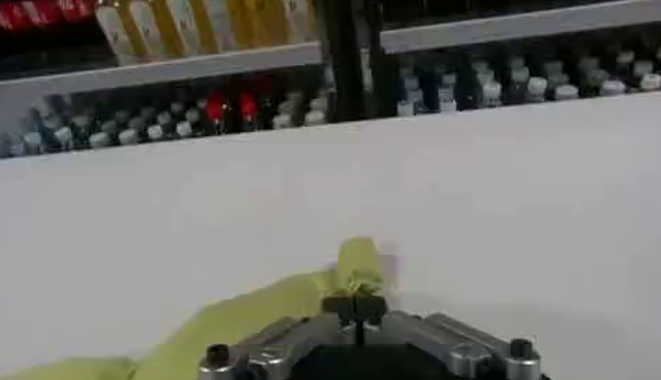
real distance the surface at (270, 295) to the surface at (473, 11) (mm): 729
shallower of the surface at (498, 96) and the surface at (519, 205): surface at (519, 205)
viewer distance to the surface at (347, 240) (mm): 266
